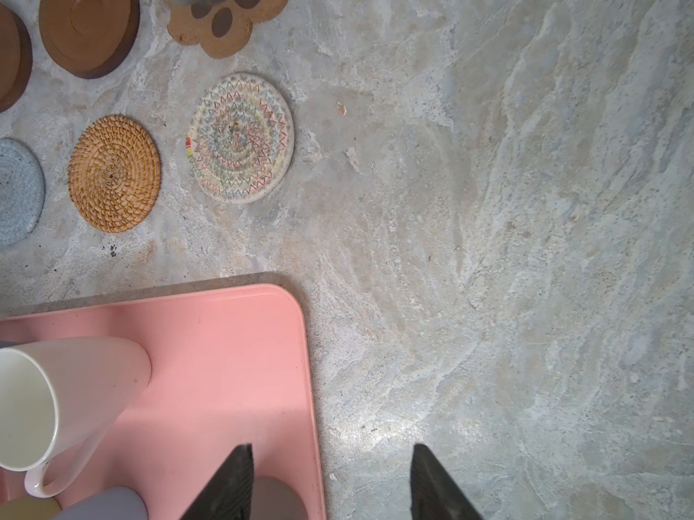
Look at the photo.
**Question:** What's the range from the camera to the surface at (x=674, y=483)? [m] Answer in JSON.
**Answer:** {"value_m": 0.235}

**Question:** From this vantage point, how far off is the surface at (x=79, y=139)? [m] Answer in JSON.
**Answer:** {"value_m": 0.312}

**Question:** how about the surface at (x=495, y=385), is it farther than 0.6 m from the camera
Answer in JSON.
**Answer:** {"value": false}

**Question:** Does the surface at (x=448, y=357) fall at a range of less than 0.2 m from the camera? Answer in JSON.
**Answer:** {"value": false}

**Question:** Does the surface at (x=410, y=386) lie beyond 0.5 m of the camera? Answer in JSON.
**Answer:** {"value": false}

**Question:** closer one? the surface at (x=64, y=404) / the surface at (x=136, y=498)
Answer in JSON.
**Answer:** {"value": "surface at (x=64, y=404)"}

